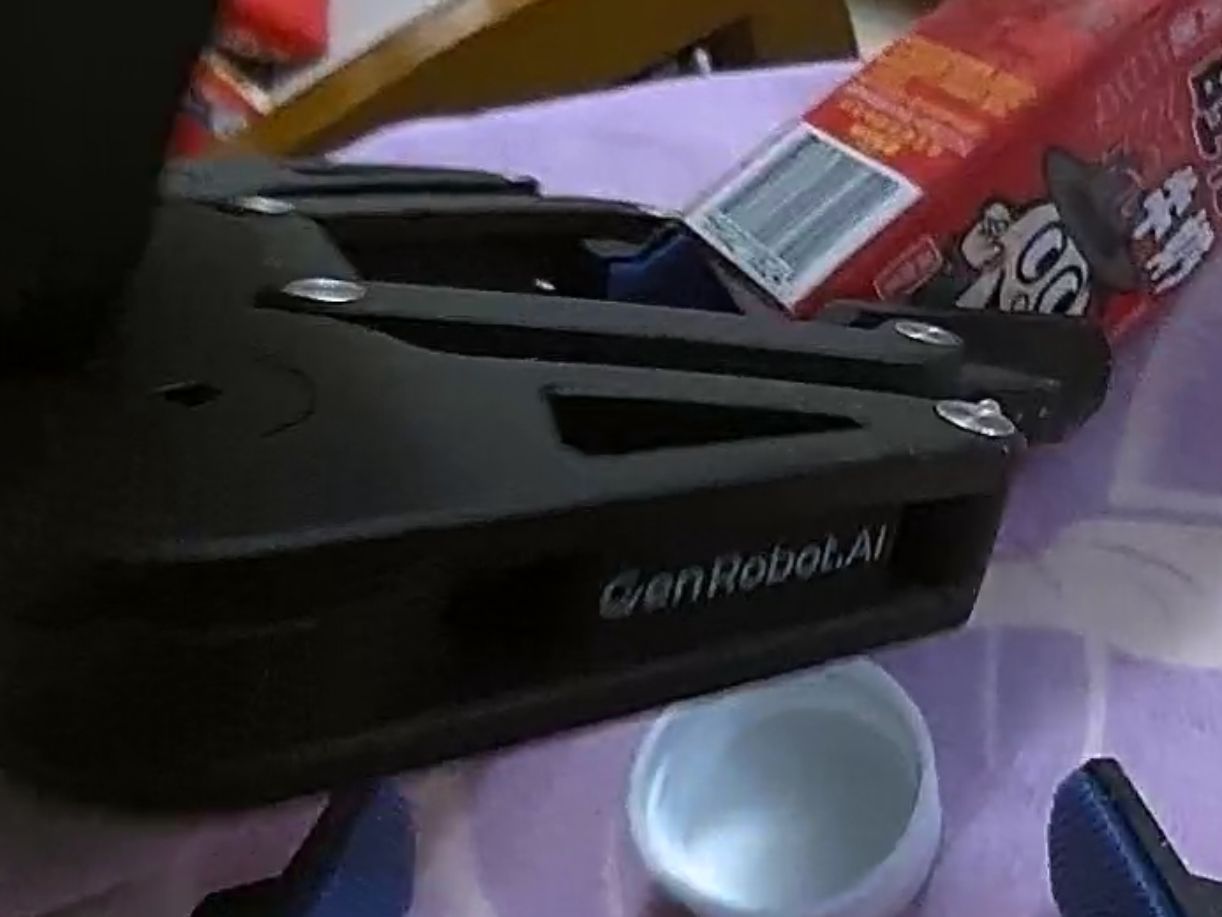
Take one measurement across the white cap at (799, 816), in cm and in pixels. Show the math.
Actual size ≈ 4.1 cm
Edge pixels: (643, 858), (936, 781)
Size in the image = √((936 - 643)² + (858 - 781)²) = 303 px
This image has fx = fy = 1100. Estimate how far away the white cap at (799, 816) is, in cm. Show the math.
Depth = focal length × actual size / size in the image = 1100 × 4.1 / 303 = 14.9 cm
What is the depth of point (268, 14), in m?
1.31
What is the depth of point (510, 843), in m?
0.16
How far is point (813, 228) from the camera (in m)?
0.14
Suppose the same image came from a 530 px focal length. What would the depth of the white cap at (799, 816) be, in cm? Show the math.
Depth = focal length × actual size / size in the image = 530 × 4.1 / 303 = 7.2 cm
